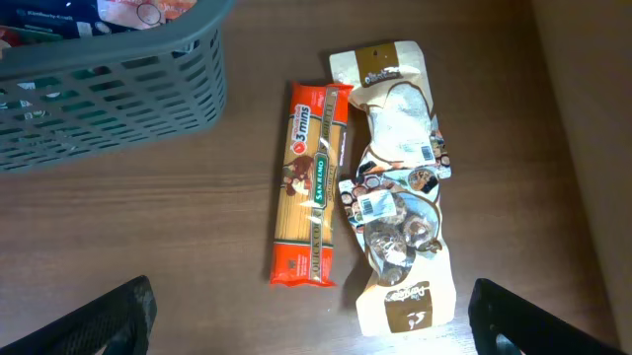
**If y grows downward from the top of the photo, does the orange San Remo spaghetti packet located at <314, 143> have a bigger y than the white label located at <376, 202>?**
no

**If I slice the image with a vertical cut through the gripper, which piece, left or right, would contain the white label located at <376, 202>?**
right

